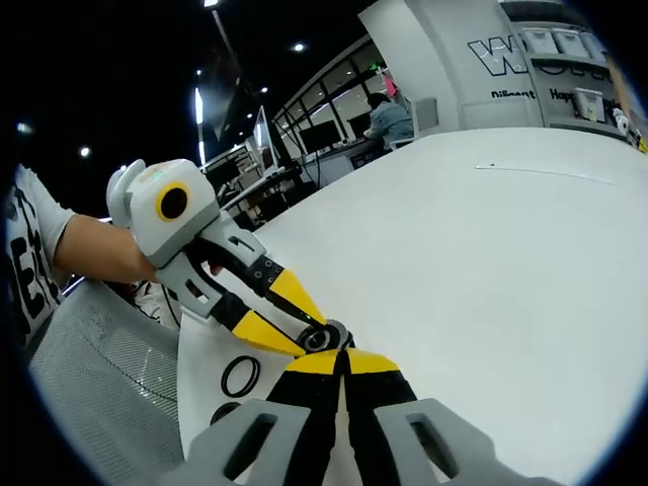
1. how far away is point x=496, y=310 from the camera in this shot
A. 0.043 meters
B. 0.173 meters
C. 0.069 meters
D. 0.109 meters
D.
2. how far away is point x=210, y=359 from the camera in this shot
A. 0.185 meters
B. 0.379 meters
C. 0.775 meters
A.
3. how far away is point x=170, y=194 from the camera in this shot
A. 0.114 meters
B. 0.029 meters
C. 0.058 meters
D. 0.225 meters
A.
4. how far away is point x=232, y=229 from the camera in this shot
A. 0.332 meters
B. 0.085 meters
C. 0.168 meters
C.
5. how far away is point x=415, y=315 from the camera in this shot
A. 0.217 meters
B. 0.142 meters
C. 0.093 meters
B.
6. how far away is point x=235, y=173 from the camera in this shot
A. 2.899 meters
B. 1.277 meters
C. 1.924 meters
A.
